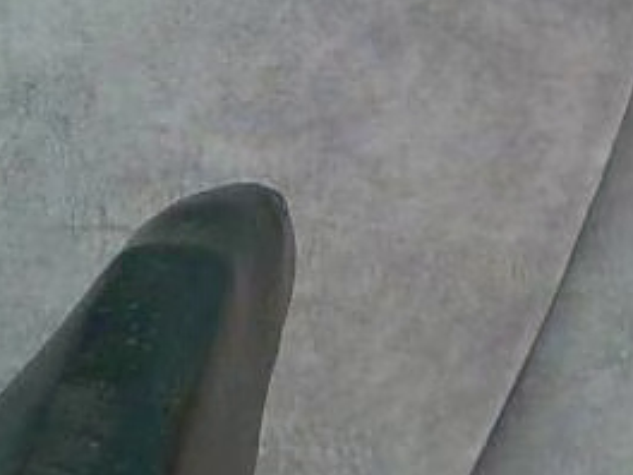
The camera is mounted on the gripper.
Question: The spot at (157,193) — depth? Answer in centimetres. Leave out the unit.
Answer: 24.6

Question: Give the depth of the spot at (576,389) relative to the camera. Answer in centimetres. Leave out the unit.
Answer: 28.0

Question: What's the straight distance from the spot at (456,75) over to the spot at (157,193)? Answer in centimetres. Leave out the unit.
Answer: 8.8

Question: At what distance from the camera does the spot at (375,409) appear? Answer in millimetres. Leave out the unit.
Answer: 270

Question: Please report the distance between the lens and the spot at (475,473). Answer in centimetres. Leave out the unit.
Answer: 28.0

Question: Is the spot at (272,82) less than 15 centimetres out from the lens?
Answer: no

